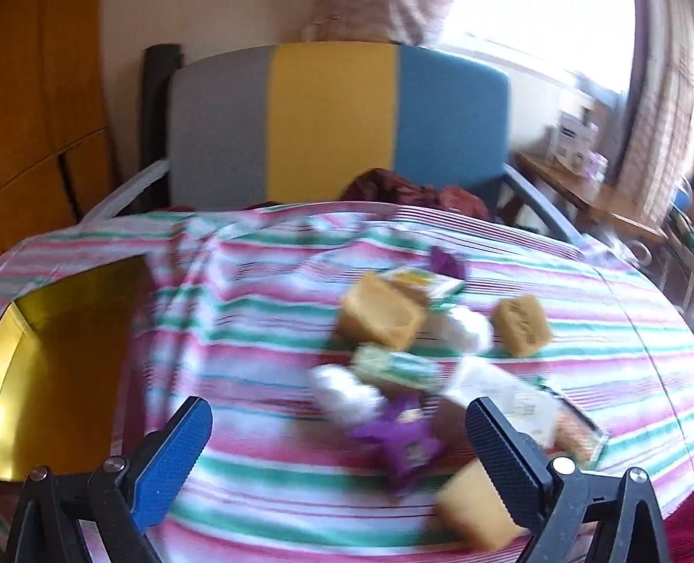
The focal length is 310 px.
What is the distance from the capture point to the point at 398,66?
772 millimetres

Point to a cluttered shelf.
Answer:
(675, 214)

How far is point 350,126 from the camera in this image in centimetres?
84.8

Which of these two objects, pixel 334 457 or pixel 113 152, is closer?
pixel 334 457

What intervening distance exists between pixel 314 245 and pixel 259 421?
0.257m

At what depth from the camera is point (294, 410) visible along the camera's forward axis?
242 mm

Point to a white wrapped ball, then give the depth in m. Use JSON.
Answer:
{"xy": [344, 393], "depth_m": 0.223}

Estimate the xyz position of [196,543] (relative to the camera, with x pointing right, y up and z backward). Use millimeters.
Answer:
(-103, -179, -139)

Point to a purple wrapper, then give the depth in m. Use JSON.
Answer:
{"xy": [400, 443], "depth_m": 0.196}

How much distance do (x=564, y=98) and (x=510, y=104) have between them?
514 mm

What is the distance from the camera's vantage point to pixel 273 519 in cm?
16.6

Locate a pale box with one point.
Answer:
(502, 398)

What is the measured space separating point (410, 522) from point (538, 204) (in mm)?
811

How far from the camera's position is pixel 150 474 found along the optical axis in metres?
0.058

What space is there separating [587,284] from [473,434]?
0.497 m

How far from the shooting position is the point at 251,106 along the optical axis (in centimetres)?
83.0

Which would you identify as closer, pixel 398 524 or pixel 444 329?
pixel 398 524

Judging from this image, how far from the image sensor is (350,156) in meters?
0.889

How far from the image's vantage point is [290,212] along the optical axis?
0.548m

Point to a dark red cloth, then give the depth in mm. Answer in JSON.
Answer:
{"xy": [394, 190], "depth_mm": 655}

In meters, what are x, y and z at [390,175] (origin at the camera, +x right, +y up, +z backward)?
(0.100, 0.240, -0.676)

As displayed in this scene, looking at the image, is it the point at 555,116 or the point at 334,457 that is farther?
the point at 555,116
